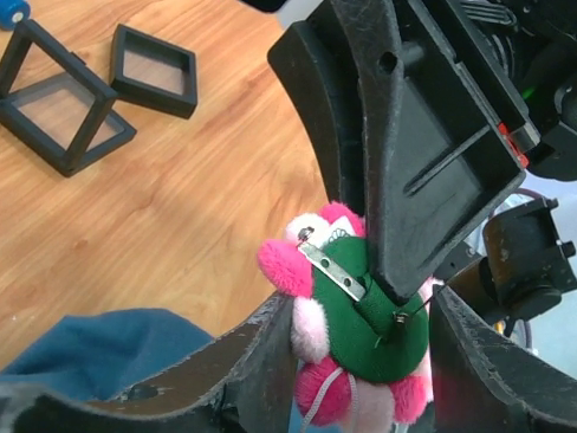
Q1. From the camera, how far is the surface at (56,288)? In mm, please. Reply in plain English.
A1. The distance from the camera to the surface at (56,288) comes out to 344 millimetres.

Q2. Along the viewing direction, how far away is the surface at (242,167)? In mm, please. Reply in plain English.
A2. The surface at (242,167) lies at roughly 482 millimetres from the camera.

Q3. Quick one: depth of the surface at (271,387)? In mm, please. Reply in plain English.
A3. Along the camera's viewing axis, the surface at (271,387) is 88 millimetres out.

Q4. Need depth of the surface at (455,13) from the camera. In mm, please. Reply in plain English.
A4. The distance from the camera to the surface at (455,13) comes out to 187 millimetres.

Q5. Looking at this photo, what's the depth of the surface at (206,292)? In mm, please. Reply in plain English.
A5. Judging by eye, the surface at (206,292) is 393 millimetres from the camera.

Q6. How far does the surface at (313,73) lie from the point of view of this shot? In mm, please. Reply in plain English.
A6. Judging by eye, the surface at (313,73) is 199 millimetres from the camera.

